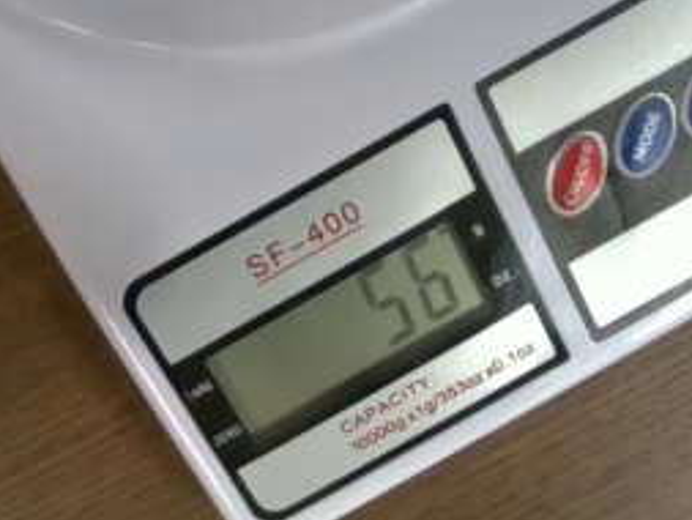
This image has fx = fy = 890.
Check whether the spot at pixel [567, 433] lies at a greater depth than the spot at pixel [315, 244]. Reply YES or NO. YES
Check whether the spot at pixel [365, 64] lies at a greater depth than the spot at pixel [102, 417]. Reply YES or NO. NO
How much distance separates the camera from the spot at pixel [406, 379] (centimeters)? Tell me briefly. Around 17.1 cm.
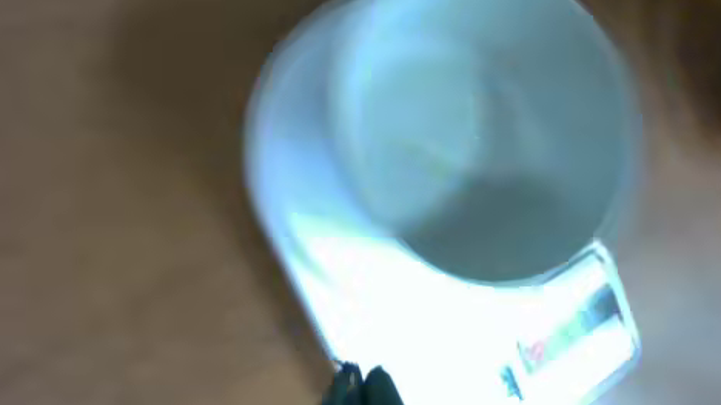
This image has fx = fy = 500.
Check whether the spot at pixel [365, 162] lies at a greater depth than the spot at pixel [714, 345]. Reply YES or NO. NO
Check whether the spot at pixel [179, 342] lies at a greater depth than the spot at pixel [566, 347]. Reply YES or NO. NO
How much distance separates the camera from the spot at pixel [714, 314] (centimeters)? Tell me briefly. Around 30.4 cm.
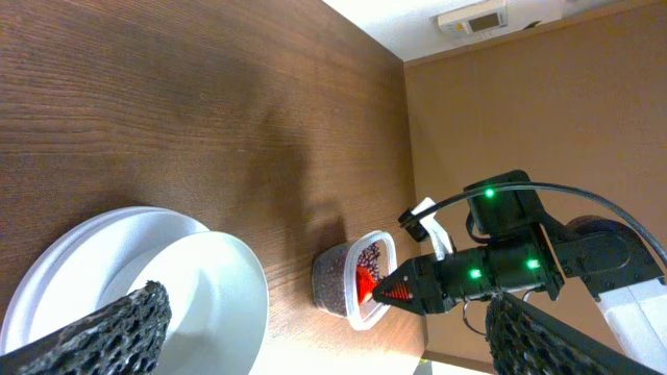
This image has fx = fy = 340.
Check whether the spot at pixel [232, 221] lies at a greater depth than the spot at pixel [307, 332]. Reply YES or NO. NO
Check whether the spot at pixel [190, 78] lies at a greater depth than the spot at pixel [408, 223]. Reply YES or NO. NO
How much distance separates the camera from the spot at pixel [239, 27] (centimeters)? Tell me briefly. Around 38.8 cm.
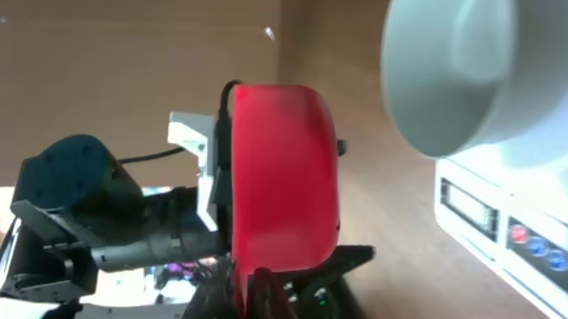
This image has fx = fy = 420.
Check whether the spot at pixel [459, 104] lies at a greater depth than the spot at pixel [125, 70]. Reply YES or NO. NO
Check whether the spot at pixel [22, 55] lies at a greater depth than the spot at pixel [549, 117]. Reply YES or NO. YES
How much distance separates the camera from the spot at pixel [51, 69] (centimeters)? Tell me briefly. Around 94.5 cm.
